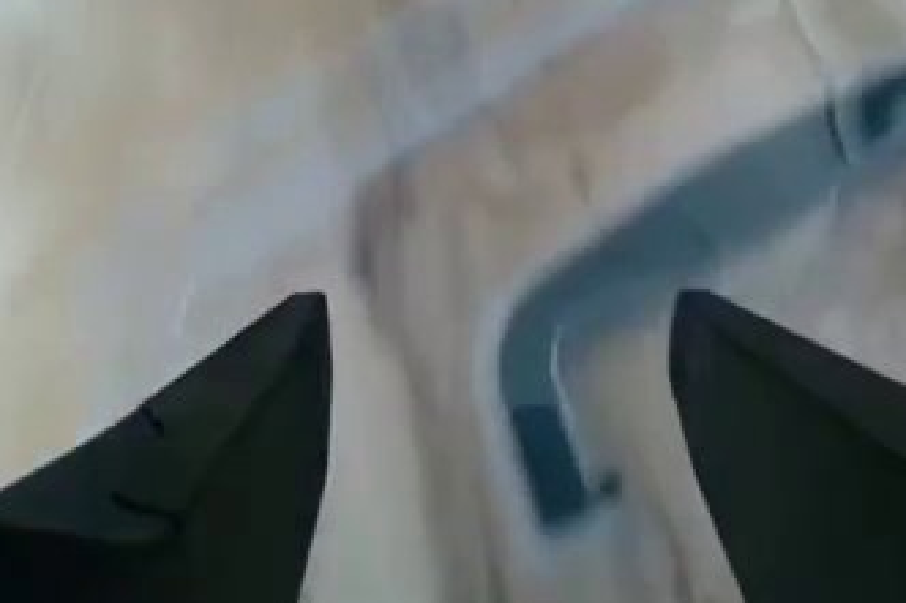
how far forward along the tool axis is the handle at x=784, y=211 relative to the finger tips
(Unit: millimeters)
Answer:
About 42 mm, forward only.
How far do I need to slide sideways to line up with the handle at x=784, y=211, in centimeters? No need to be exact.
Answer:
Around 5 cm to the right.
